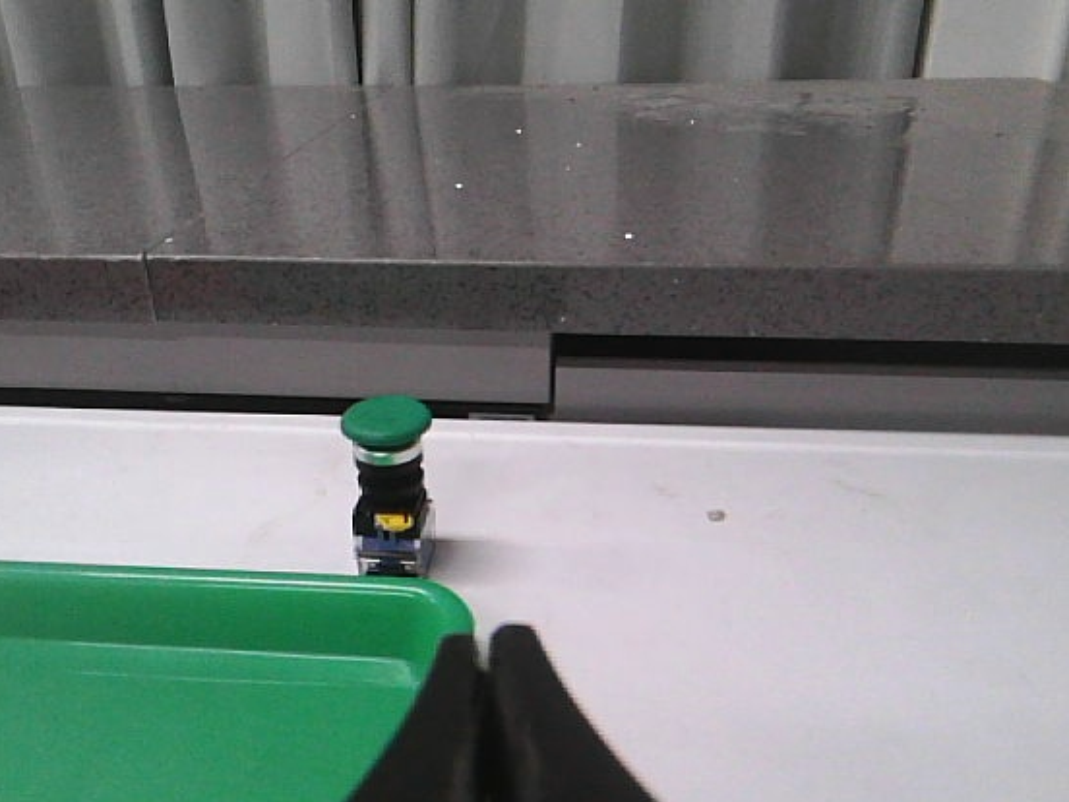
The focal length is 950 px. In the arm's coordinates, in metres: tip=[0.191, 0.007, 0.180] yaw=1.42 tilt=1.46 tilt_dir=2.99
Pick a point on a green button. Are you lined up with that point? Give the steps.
Green button: at (392, 421)
Where the gripper would land if lowered vertically: below the image
Gap right in the image ≈ -0.041 m
Gap up in the image ≈ 0.265 m
Image right, in the arm's axes = (cos(yaw), sin(yaw)) = (cos(1.42), sin(1.42)) = (0.150, 0.989)
Image up, in the arm's axes = (-sin(yaw), cos(yaw)) = (-0.989, 0.150)
Move = gap right * image right + gap up * image up = -0.041 * (0.150, 0.989) + 0.265 * (-0.989, 0.150) = (-0.268, -0.001) m
Goal = tip + move = (0.191, 0.007) + (-0.268, -0.001) = (-0.077, 0.006) m
Length of the move = sqrt((-0.268)^2 + (-0.001)^2) = 0.268 m
Lined up (within 0.02 m)? 0.268 >= 0.02, so no
